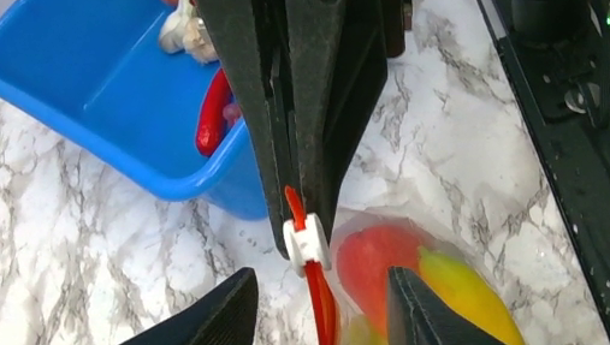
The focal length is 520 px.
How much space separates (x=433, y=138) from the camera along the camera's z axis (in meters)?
0.466

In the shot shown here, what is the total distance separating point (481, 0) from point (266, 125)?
452 mm

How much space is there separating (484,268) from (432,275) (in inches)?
6.95

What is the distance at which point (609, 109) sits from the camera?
0.404 metres

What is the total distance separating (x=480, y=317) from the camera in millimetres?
232

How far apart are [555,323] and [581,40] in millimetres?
251

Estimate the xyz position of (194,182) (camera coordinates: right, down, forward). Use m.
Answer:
(-0.077, 0.008, 0.375)

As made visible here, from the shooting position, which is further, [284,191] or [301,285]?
[301,285]

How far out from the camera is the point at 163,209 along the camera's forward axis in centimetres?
54.8

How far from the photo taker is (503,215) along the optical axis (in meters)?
0.405

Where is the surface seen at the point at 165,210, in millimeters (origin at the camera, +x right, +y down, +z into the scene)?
(-142, 41, 545)

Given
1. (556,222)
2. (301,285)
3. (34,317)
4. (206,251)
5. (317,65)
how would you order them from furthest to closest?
(34,317)
(206,251)
(301,285)
(556,222)
(317,65)

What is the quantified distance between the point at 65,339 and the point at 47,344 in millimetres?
22

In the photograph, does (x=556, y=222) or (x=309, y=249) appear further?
(x=556, y=222)

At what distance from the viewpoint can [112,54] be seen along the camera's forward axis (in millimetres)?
686

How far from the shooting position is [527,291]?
0.369 meters

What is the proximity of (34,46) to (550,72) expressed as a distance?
547 mm

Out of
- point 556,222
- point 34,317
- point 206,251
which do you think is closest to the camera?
point 556,222

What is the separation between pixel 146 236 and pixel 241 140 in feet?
0.709

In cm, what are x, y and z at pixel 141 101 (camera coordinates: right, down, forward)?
(-19.3, -8.3, 64.5)

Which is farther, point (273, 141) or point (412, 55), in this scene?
point (412, 55)

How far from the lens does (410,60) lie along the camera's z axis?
1.710ft

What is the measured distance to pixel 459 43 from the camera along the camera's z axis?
0.510m
